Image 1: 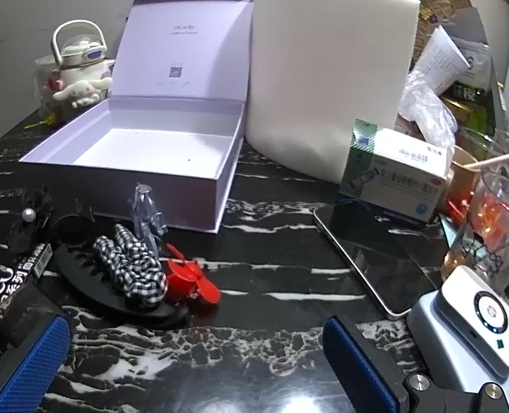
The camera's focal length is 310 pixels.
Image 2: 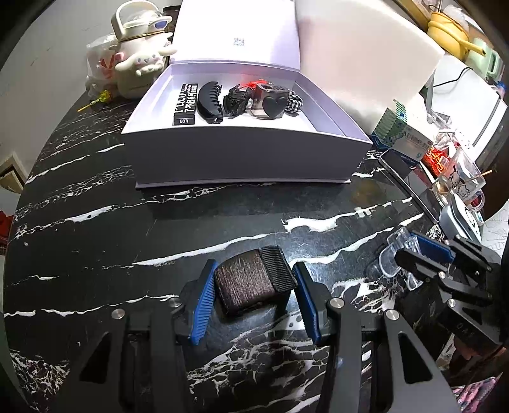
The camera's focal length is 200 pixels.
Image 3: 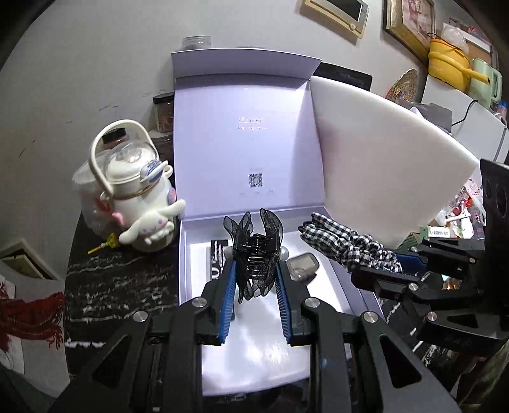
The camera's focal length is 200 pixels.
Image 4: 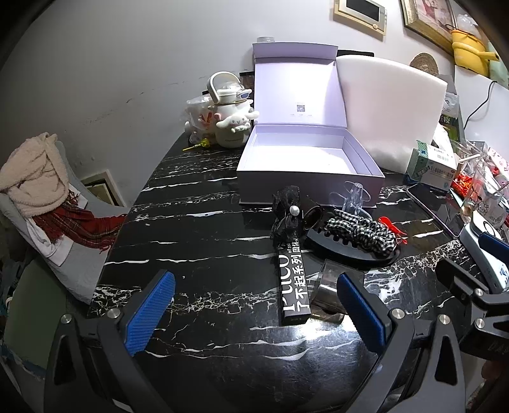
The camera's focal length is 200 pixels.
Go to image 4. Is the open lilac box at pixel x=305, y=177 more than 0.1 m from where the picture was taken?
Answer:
Yep.
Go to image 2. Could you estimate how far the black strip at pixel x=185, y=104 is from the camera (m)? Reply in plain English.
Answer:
The camera is 0.205 m from the black strip at pixel x=185, y=104.
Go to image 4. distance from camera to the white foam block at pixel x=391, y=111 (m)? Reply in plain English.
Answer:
The camera is 0.287 m from the white foam block at pixel x=391, y=111.
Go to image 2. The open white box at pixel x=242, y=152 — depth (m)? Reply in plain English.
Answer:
Looks like 0.147 m.
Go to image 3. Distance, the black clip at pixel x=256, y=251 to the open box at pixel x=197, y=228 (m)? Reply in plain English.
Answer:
Roughly 0.174 m.
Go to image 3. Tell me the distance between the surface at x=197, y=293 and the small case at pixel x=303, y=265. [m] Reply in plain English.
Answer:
It comes to 0.142 m.
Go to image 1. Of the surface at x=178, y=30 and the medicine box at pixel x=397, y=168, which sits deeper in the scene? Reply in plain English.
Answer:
The surface at x=178, y=30, I'd say.
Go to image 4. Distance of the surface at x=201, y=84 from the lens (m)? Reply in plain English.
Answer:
I'd say 0.554 m.
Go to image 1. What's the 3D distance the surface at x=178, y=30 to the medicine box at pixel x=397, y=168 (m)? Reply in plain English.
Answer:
Roughly 0.390 m.
